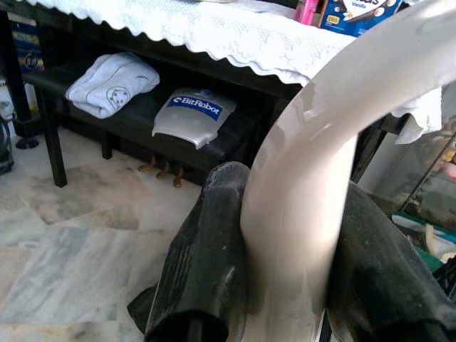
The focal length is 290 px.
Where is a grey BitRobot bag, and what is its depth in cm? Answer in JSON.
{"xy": [196, 114], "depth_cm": 75.1}
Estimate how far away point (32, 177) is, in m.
1.138
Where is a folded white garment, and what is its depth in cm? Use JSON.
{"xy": [114, 82], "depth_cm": 78.5}
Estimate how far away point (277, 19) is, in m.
0.591
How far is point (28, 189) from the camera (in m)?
1.080
